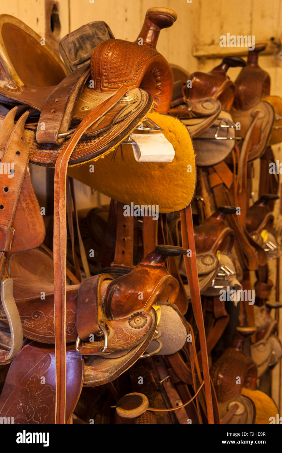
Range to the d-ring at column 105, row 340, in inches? 55.3 inches
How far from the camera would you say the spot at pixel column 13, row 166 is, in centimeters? 133.0 centimeters
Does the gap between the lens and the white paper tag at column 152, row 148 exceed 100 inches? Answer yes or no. no
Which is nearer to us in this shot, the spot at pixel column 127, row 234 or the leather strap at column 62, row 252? the leather strap at column 62, row 252
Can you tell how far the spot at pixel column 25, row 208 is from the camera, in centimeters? 134.9 centimeters
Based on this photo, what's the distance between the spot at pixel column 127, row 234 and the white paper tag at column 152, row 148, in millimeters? 526 millimeters
